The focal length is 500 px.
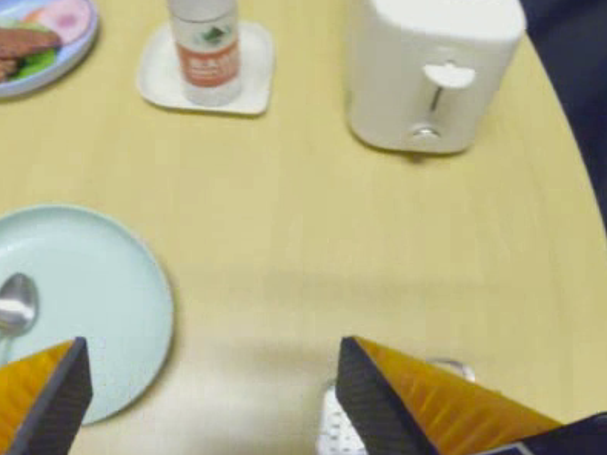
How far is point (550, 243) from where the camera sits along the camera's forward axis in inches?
16.62

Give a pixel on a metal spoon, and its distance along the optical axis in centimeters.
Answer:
(9,312), 33.6 centimeters

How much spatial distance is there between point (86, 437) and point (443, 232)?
340 mm

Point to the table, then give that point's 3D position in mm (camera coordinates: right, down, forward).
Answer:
(266, 220), at (-30, -6, 415)

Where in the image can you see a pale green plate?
[99,274]

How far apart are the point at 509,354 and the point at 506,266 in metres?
0.089

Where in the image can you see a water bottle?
(202,5)

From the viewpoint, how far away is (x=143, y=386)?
31.6 cm

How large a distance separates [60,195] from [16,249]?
0.073 m

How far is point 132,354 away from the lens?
0.342m

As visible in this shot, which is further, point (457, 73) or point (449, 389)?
point (457, 73)

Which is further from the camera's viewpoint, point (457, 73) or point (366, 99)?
point (366, 99)

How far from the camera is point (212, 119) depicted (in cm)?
45.9

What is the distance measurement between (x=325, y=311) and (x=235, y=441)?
133 millimetres

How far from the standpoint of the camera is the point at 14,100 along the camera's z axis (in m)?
0.451

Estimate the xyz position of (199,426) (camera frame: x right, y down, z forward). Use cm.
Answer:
(-6.7, 16.9, 32.8)

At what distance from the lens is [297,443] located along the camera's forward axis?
32.9 centimetres

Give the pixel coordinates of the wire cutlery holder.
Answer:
(344,451)

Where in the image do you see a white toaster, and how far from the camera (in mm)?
[427,37], 319 mm

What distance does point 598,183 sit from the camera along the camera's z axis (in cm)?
82.5

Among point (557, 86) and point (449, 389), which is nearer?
point (449, 389)

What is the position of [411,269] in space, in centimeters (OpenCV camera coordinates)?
(8.9, 4.2, 40.2)

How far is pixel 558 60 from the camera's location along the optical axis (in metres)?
0.782
